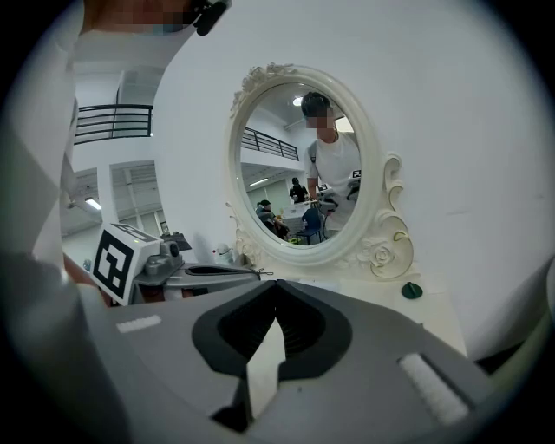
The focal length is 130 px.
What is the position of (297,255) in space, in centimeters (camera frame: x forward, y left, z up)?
(42.9, -7.0, -12.7)

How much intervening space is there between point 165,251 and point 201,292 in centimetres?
7.8

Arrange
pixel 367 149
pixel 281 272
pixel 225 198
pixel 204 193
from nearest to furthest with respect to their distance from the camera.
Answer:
pixel 367 149
pixel 281 272
pixel 225 198
pixel 204 193

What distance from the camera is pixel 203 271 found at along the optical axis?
15.9 cm

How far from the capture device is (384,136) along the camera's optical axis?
216mm

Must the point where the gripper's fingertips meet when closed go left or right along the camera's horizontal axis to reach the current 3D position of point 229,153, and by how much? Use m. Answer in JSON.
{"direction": "left", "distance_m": 0.188}

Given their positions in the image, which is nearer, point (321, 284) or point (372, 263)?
point (372, 263)

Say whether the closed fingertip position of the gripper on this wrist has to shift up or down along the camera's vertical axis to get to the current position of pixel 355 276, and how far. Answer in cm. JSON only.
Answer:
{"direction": "down", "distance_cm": 12.1}

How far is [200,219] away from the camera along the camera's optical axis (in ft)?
2.72

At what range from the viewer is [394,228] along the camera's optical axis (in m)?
0.25

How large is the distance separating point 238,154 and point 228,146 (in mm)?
52

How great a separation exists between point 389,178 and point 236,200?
524 millimetres

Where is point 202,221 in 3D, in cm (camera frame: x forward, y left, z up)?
(81.6, 49.8, -2.6)

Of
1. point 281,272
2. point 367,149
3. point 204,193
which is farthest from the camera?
point 204,193

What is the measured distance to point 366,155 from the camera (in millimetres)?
246

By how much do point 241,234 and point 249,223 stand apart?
84mm

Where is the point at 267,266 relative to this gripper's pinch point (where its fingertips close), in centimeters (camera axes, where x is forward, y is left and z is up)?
(43.4, 3.1, -15.7)

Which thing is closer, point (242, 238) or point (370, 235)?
point (370, 235)

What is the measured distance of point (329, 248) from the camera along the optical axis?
1.173ft

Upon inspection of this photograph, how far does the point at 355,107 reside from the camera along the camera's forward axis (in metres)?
0.22

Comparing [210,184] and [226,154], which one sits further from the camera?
[210,184]

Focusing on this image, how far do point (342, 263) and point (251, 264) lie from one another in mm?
399

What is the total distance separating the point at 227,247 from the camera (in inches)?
25.75

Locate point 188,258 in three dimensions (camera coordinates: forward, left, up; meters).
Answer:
(0.749, 0.577, -0.271)

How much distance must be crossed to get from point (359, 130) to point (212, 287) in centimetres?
39.2

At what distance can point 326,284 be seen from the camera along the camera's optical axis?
13.51 inches

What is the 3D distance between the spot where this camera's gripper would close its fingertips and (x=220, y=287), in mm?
56
